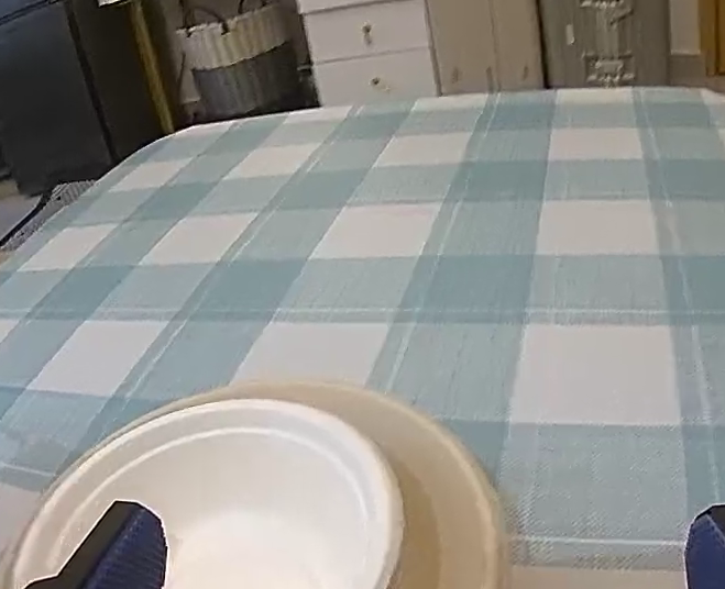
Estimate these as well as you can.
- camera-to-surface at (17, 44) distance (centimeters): 209.7
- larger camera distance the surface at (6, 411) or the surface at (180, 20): surface at (180, 20)
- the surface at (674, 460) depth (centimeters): 26.4
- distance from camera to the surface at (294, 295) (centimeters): 44.6
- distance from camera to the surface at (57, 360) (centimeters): 44.2
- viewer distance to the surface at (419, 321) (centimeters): 39.3
